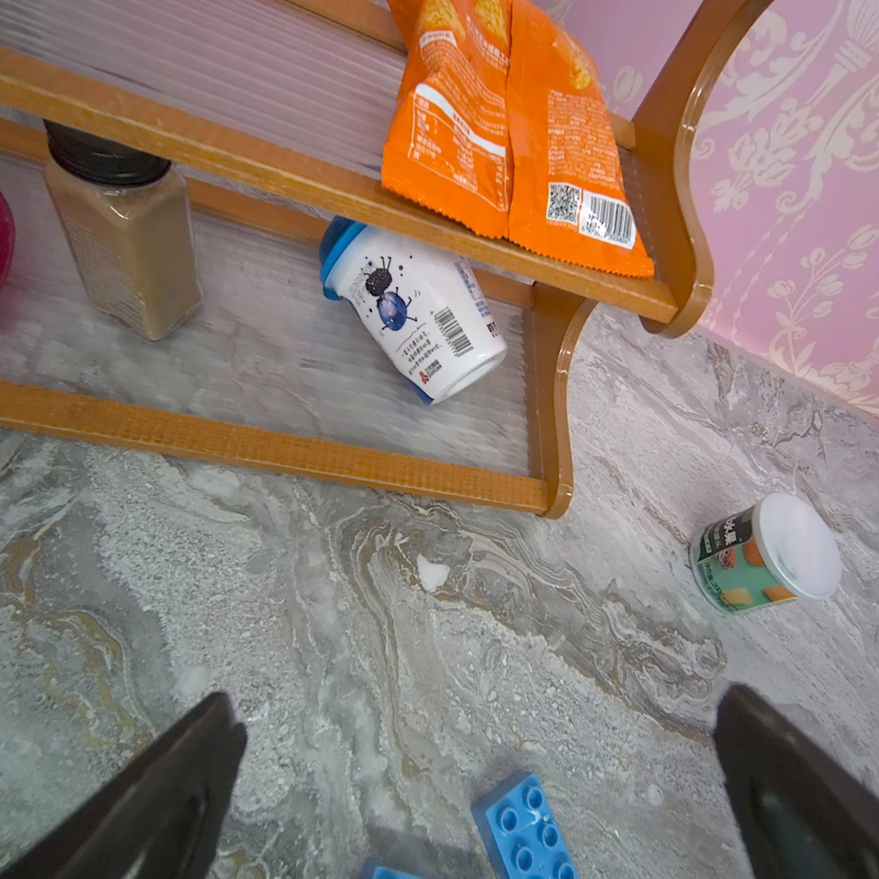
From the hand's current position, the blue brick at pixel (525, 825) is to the right.
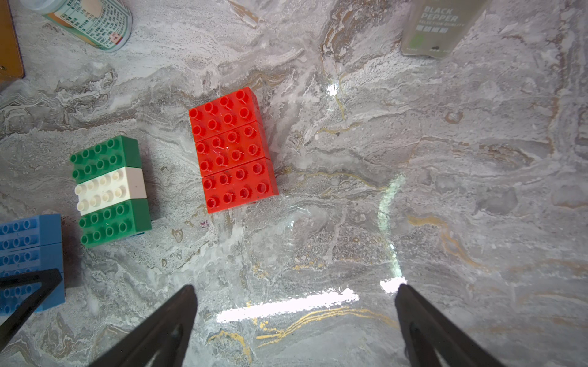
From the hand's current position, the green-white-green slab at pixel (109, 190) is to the left.
